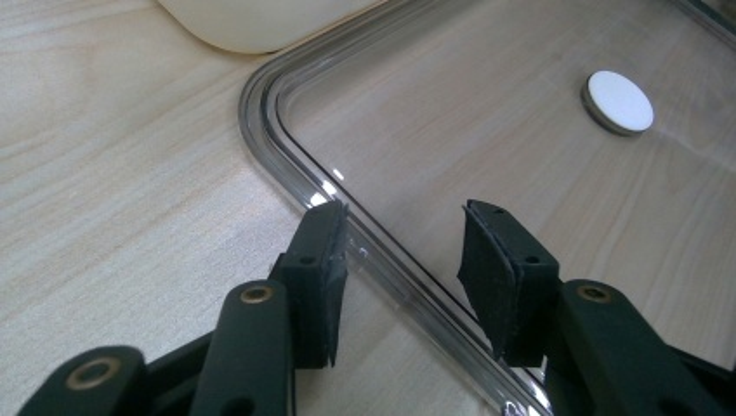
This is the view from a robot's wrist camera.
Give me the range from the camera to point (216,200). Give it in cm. 11.2 cm.
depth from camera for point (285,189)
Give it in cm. 11.9 cm.
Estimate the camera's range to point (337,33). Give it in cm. 15.2 cm.
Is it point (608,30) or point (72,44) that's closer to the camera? Point (72,44).
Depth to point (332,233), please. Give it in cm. 8.0 cm.
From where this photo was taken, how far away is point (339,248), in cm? 8.3 cm.
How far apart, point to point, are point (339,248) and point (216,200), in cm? 5.0 cm.
